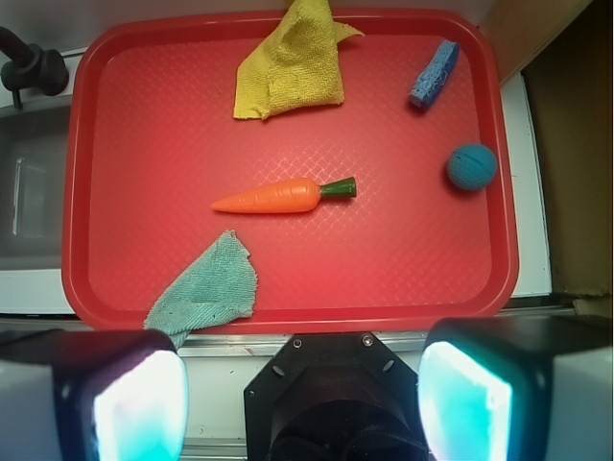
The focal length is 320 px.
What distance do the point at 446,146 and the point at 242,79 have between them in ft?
0.69

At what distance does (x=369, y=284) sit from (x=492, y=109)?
20.2 centimetres

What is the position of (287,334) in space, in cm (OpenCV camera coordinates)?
(-0.4, 9.0, 28.6)

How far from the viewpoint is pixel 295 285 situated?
289 millimetres

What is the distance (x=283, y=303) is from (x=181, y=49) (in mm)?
276

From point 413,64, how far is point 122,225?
327 millimetres

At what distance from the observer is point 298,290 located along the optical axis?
28.9cm

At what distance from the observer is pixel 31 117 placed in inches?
12.77

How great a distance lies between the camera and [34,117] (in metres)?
0.32

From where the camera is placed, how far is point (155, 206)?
0.30 metres

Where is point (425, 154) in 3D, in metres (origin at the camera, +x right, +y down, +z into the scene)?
(0.128, -0.077, 0.299)

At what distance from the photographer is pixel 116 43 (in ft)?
1.02

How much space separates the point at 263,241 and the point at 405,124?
0.582ft

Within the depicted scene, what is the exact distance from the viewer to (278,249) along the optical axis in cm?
29.3

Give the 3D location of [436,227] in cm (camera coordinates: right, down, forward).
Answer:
(13.5, -0.7, 29.2)

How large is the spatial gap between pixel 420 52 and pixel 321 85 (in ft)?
0.37

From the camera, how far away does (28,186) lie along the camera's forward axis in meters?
0.32

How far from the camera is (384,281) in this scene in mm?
288
